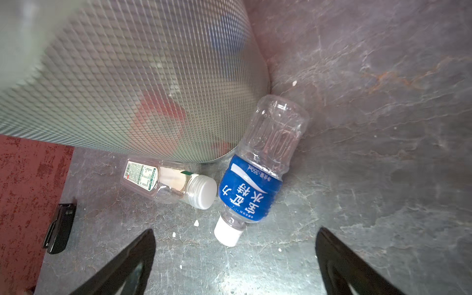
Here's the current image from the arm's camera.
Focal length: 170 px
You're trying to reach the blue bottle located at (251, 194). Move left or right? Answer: Right.
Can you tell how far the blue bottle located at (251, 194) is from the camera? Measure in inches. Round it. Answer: 6 inches.
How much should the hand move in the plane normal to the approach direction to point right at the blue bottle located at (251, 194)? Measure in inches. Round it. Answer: 1 inch right; 1 inch down.
